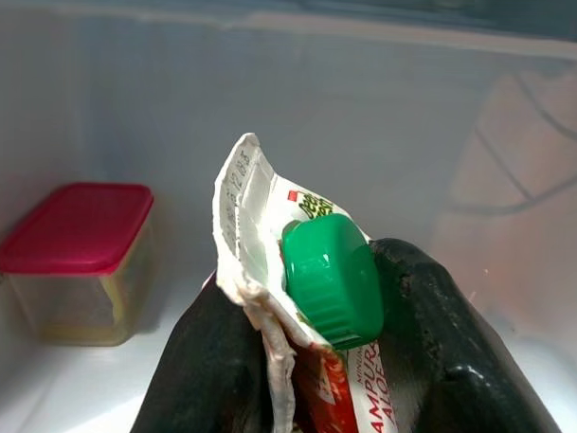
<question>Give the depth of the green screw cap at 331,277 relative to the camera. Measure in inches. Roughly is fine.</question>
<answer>3 in</answer>
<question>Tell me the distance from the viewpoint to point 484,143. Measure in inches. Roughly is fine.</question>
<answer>10 in</answer>
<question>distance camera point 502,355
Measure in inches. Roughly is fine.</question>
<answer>2 in</answer>
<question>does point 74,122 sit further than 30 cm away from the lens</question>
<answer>no</answer>
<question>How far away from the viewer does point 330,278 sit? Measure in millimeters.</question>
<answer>70 mm</answer>
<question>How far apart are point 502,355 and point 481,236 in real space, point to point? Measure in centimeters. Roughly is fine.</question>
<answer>25 cm</answer>
